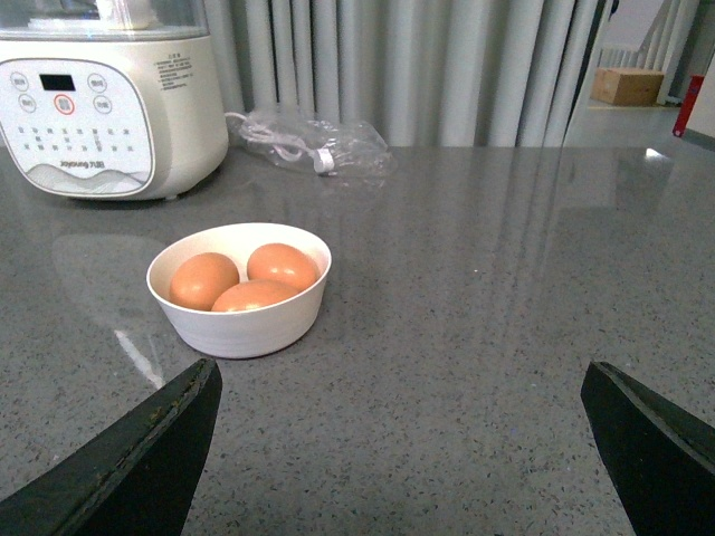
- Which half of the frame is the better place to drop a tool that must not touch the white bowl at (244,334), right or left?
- Right
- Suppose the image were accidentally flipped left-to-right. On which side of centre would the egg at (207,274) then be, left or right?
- Right
